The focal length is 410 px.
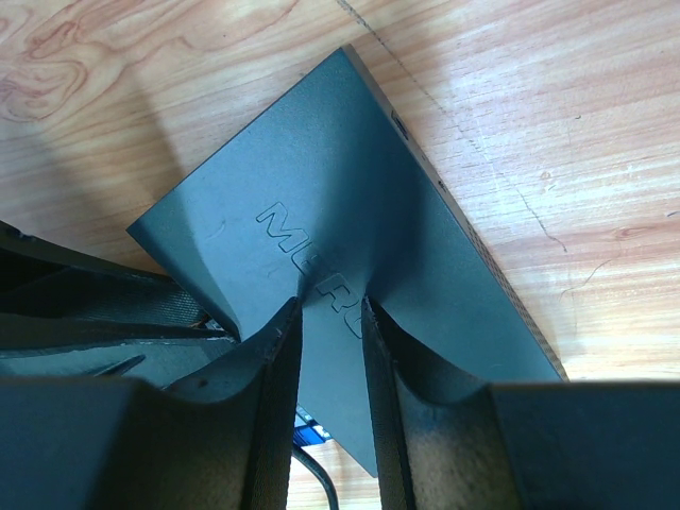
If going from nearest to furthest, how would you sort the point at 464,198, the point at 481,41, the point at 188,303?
1. the point at 481,41
2. the point at 464,198
3. the point at 188,303

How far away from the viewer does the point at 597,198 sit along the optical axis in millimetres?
143

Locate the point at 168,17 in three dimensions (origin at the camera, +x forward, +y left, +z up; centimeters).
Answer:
(13.5, 5.5, 7.8)

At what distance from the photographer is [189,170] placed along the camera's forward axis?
0.16m

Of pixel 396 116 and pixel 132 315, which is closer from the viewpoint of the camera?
pixel 396 116

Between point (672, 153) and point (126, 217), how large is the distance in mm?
204

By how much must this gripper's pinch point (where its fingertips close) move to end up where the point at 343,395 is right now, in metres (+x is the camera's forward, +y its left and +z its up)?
(0.023, -0.005, -0.039)

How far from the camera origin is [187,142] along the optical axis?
15.5 cm

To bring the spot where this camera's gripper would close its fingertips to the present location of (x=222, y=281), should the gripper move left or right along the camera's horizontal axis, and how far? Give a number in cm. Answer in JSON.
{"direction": "left", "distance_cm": 4.1}

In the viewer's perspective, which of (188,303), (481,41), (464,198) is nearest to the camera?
(481,41)

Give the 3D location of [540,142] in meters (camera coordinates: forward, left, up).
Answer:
(0.137, -0.069, 0.037)

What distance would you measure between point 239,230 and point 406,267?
58 mm

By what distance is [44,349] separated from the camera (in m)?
0.12

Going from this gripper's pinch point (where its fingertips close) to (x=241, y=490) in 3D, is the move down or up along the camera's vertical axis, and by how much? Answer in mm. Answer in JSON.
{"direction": "down", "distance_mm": 17}

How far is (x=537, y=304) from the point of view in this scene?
0.17m

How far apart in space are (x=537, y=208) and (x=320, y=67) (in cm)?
9.1

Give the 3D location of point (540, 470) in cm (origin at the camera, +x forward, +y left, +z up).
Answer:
(3.0, -1.5, -1.6)

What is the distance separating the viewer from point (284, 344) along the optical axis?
0.10 m

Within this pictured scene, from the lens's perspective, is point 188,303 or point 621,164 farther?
point 188,303

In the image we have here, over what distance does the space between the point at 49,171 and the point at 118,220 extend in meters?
0.03

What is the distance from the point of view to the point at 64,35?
14.3 cm

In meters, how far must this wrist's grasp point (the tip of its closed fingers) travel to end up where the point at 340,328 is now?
0.01

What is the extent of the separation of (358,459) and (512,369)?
0.282 feet

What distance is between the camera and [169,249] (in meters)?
0.15

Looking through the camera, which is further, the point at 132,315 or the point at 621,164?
the point at 132,315

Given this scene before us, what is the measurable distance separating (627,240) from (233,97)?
15.1 centimetres

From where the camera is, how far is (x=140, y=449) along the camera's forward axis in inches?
1.31
